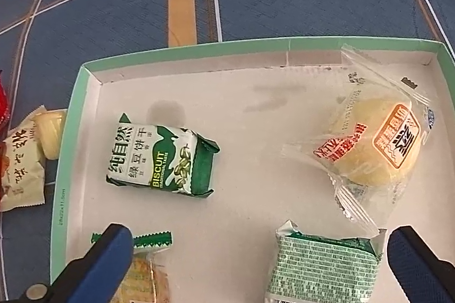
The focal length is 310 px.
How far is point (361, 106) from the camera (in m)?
0.160
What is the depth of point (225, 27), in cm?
24.8
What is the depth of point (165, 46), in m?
0.247
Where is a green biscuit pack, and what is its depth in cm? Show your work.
Pixel: (173, 159)
Edge pixels: (157, 188), (171, 128)
Size in pixels = √((171 - 157)² + (188 - 128)²) = 62 px
Real size ≈ 3.9 cm
Distance = focal length · real size / size in pixels = 310 · 3.9 / 62 = 19.5 cm
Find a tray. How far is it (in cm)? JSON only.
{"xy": [253, 97], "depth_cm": 22.3}
